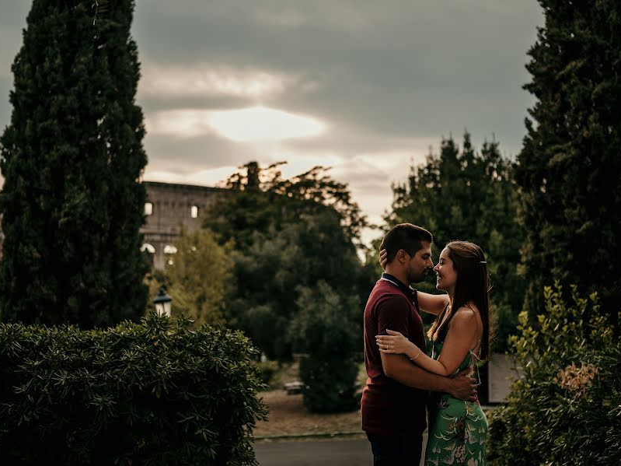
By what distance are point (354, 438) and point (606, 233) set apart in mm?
11130

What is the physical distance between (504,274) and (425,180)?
603 centimetres

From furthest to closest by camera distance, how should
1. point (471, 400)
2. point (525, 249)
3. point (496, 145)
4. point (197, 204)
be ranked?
point (197, 204)
point (496, 145)
point (525, 249)
point (471, 400)

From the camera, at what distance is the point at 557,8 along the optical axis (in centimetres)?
1394

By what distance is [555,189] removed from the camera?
539 inches

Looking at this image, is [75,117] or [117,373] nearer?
[117,373]

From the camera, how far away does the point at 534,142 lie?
14.0 metres

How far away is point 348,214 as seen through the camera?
4704 cm

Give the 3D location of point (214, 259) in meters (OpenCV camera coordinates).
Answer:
(-4.16, 1.14, 33.34)

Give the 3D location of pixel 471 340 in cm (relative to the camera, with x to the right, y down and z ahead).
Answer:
(106, 71, 507)

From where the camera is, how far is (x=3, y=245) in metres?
15.1

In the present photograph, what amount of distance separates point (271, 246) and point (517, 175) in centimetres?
1785

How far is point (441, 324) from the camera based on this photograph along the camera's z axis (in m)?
5.31

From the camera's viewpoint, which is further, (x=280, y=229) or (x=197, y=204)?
(x=197, y=204)

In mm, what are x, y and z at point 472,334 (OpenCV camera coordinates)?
(1069, 665, 5057)

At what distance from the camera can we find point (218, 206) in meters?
51.6

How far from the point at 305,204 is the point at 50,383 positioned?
4242 centimetres

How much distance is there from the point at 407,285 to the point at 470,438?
1080mm

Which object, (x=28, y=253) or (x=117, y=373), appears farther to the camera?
(x=28, y=253)

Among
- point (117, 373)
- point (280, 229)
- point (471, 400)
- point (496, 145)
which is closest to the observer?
point (471, 400)

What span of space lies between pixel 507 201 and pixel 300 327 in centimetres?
837

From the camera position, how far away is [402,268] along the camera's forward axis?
17.2 ft

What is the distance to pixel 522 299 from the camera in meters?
22.2
